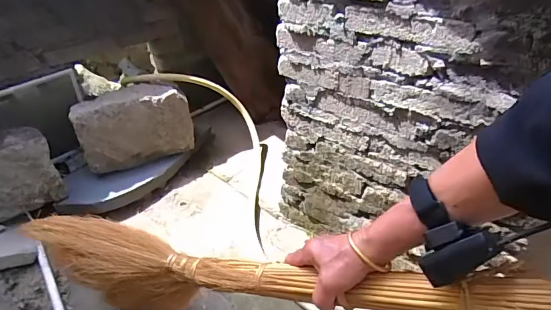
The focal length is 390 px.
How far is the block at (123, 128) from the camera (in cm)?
125.8
